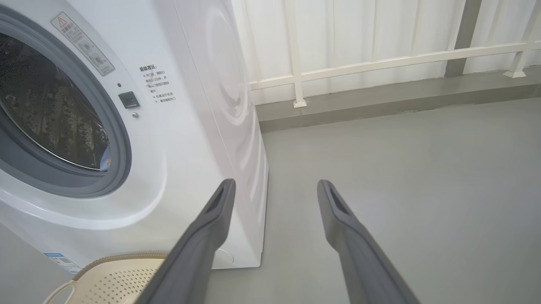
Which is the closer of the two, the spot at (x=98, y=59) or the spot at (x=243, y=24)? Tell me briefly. The spot at (x=98, y=59), by the look of it.
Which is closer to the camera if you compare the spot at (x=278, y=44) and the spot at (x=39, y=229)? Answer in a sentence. The spot at (x=39, y=229) is the nearer one.
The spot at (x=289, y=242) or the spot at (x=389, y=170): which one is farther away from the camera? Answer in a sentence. The spot at (x=389, y=170) is the farther one.
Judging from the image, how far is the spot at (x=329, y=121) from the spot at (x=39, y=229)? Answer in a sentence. That's roughly 45.1 inches.
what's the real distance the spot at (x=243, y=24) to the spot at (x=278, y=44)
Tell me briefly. Approximately 7.8 inches.
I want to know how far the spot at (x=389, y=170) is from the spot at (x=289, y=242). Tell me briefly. Around 17.8 inches.
